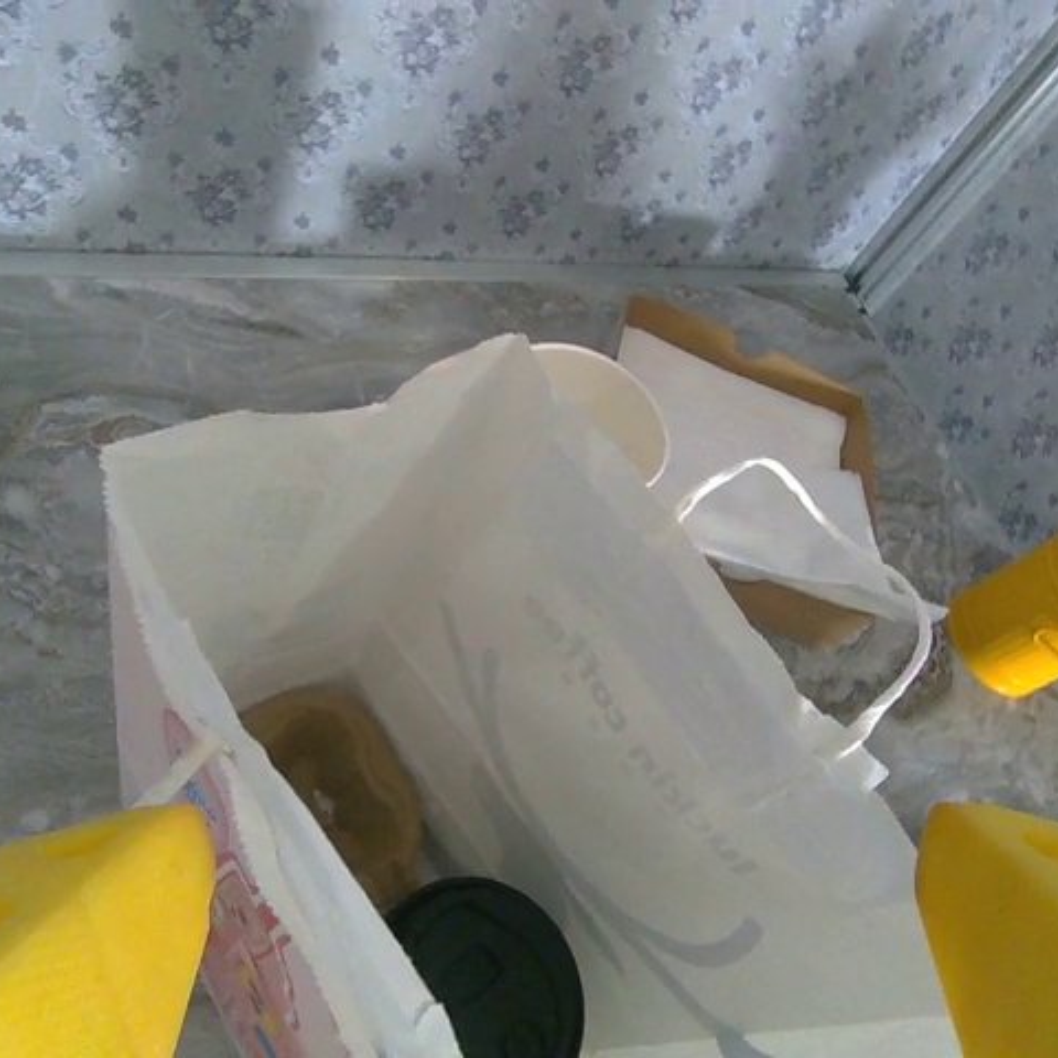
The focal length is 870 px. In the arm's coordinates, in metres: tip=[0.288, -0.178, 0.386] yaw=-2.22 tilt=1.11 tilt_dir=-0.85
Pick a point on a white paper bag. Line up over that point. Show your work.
White paper bag: at (448, 552)
Spot straight below the gripper: (365, 991)
Offset right in the picture ≈ 0.020 m
Offset up in the picture ≈ 0.146 m
Picture right, in the arm's axes = (cos(yaw), sin(yaw)) = (cos(-2.22), sin(-2.22)) = (-0.605, -0.797)
Picture up, in the arm's axes = (-sin(yaw), cos(yaw)) = (0.797, -0.605)
Move = offset right × picture right + offset up × picture up = 0.020 × (-0.605, -0.797) + 0.146 × (0.797, -0.605) = (0.104, -0.104) m
Target = tip + move = (0.288, -0.178) + (0.104, -0.104) = (0.392, -0.282) m
Distance to move = √(0.104² + (-0.104)²) = 0.147 m
Lined up before the move (within 0.02 m)? 0.147 ≥ 0.02, so no
